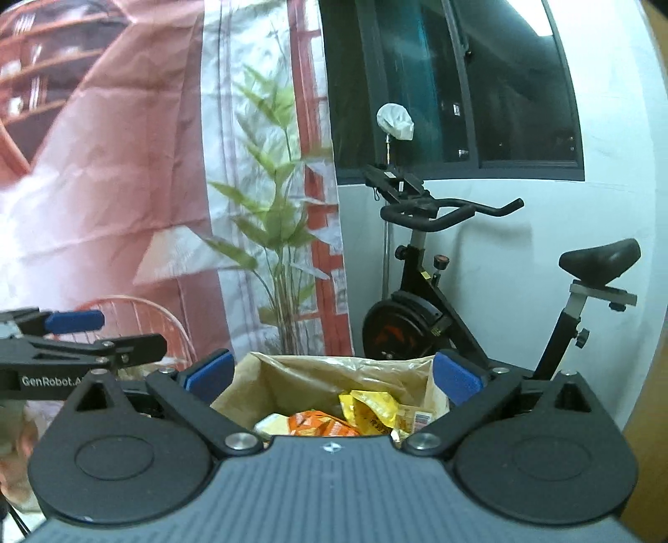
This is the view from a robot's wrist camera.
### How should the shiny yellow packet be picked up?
Pinch it gently, without crushing it

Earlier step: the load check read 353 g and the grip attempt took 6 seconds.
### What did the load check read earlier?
The load check read 353 g.

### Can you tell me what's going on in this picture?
A black and blue gripper is in front of a lined container holding colourful packets, with an exercise bike by a window and a printed curtain showing a plant behind it.

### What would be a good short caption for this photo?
Gripper facing a container of packets

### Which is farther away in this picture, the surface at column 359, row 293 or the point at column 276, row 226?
The surface at column 359, row 293

